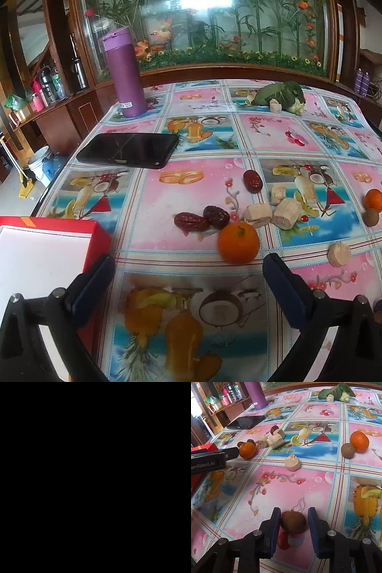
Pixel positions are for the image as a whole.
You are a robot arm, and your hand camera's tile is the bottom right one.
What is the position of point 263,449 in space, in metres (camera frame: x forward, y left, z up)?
(0.233, 0.047, 0.056)

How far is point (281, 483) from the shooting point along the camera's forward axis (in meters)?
0.164

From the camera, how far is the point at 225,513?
0.516 feet

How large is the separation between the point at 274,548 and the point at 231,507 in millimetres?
115

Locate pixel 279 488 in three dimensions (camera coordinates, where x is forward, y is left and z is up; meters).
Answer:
(0.160, 0.009, -0.015)

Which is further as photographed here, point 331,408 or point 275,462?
point 331,408

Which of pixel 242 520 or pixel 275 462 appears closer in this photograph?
pixel 242 520

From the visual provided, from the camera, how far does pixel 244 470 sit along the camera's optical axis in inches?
8.14

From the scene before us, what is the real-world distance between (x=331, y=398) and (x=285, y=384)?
1.088m

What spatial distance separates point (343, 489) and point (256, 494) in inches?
4.66

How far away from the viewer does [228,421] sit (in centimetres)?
186.3

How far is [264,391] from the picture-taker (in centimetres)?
116.0

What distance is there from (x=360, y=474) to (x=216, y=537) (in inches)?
8.72

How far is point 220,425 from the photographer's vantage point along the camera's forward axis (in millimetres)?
1790

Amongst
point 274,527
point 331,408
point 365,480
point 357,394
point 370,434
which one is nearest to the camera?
point 274,527

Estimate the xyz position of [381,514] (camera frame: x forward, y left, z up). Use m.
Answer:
(0.096, -0.107, -0.042)

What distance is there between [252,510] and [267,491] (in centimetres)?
3.4

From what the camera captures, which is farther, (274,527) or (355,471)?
(355,471)

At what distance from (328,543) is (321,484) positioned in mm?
89

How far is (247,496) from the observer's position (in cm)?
16.8

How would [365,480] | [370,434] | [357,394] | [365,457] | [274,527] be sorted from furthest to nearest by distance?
[357,394] → [370,434] → [365,457] → [365,480] → [274,527]

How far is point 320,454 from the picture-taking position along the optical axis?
179mm

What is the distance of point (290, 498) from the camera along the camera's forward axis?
14.6 cm
